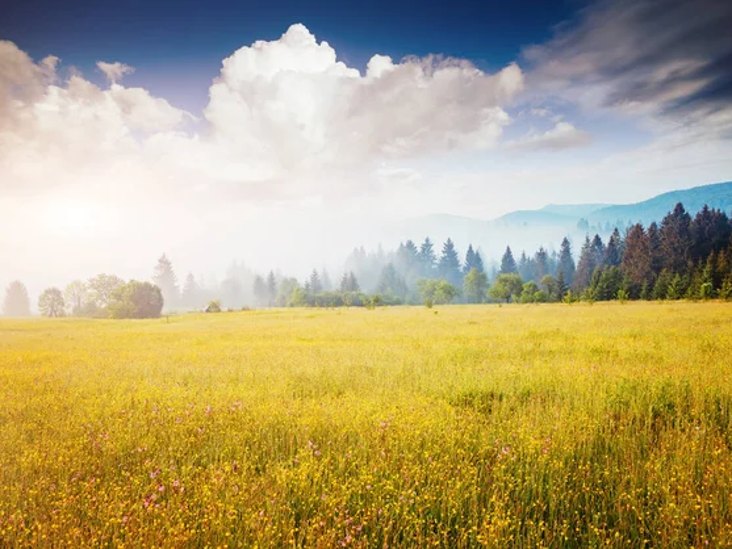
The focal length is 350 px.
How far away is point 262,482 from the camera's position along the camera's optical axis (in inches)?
160

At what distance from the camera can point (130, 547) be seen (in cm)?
315

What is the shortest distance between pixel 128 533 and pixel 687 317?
2863 cm

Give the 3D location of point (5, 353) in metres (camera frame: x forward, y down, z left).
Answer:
(13.77, 3.11, 13.96)

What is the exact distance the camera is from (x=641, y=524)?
3.47m

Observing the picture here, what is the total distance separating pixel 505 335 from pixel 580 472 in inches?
488

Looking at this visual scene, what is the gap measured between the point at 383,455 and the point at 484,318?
2541 cm

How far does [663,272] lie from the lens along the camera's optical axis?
68.2m

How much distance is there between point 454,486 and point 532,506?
2.72 ft

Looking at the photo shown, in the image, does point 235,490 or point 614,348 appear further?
point 614,348

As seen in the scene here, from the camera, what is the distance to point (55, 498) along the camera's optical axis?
12.9 feet

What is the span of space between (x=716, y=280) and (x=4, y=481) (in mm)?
88511

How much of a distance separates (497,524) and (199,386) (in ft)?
24.0

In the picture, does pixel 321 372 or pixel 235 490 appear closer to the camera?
pixel 235 490

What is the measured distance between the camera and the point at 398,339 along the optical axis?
16.6m

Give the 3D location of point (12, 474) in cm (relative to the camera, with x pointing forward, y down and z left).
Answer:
(428, 243, 427)

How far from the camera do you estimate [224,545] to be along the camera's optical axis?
3.00m

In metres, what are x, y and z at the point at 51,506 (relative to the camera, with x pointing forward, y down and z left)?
(3.79, 2.49, 3.36)

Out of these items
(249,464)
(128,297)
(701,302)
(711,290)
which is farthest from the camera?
(128,297)

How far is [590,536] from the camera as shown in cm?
346

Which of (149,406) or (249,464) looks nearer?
(249,464)

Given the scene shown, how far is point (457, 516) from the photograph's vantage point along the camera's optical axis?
369 cm

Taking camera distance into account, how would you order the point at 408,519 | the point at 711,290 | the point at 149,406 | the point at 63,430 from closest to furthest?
the point at 408,519
the point at 63,430
the point at 149,406
the point at 711,290
